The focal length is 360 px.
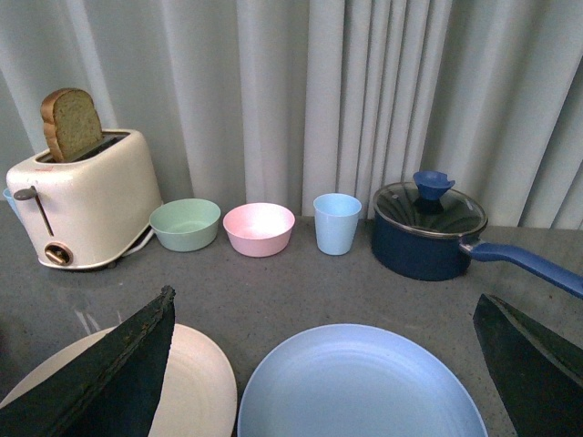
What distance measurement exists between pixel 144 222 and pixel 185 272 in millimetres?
141

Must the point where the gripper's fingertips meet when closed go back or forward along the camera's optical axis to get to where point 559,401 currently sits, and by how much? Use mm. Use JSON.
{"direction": "back", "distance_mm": 28}

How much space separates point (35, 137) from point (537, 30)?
83.6cm

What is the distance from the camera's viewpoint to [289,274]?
54.5 centimetres

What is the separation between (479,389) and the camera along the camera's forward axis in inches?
15.00

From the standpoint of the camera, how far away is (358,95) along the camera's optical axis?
558 mm

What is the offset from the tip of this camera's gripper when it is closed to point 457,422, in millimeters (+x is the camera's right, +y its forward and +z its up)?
(148, 237, -166)

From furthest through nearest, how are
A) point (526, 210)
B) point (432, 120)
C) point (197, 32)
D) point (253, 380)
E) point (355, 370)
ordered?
point (526, 210) > point (432, 120) > point (197, 32) > point (355, 370) > point (253, 380)

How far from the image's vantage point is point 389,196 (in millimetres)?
578

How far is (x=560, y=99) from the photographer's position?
0.536 m

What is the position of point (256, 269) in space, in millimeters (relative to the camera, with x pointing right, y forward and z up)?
(-54, 553, -72)

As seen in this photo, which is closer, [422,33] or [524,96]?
[422,33]

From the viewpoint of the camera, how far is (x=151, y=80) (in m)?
0.618

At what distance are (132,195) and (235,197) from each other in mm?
198

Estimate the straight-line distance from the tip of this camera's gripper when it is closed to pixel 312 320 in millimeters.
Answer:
381

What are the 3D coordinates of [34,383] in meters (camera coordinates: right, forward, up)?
(-0.249, 0.347, -0.156)

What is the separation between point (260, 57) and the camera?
1.773 ft

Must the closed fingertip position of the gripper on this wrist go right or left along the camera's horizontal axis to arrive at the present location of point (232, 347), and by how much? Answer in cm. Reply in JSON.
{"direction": "left", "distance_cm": 7.8}

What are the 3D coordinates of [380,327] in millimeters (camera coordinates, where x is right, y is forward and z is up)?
(112, 458, -132)

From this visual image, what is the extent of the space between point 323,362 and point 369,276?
0.180 m

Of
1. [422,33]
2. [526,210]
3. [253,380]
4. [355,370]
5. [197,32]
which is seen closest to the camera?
[253,380]

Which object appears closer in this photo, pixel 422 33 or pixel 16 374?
pixel 16 374

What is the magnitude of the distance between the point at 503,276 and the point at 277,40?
489 millimetres

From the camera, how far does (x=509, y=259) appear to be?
452 mm

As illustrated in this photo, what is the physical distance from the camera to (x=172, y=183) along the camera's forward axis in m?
0.721

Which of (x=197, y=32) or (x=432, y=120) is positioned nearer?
(x=197, y=32)

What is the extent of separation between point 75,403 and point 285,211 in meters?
0.568
